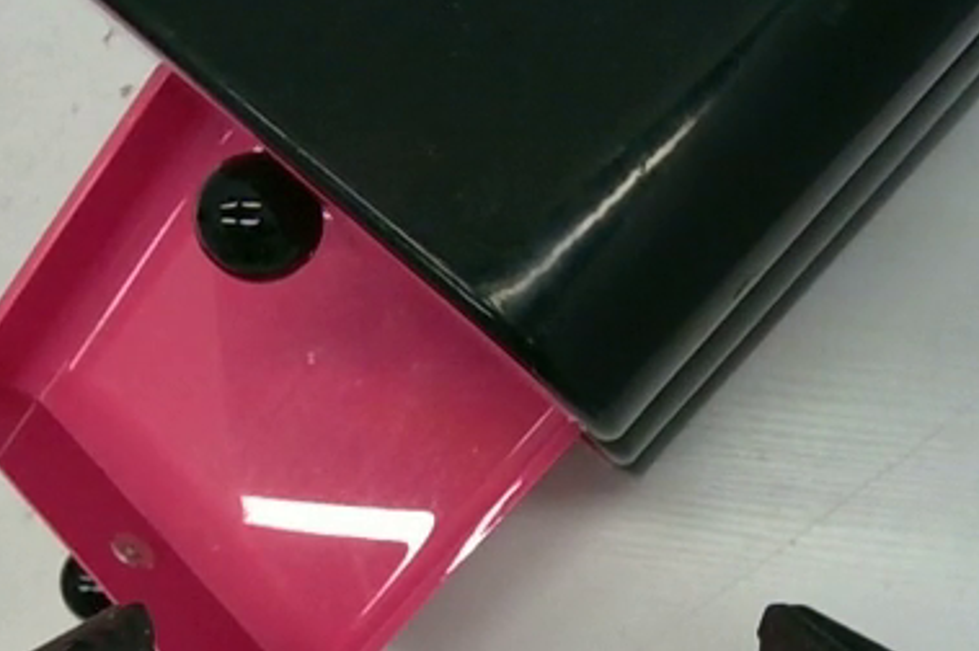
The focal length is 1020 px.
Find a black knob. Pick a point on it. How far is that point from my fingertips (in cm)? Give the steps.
Where the fingertips would meet: at (448, 632), depth ≈ 14.9 cm
Black knob: at (257, 213), depth ≈ 23.5 cm
Forward = object depth - fingertip depth = 23.5 - 14.9 = 8.6 cm
Right of the fingertips ≈ -4.5 cm
Down from the fingertips ≈ -8.3 cm
Distance = √(forward² + right² + down²) = √(8.6² + (-4.5)² + (-8.3)²) = 12.8 cm
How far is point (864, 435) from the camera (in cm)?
35.3
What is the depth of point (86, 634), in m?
0.129
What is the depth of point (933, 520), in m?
0.346
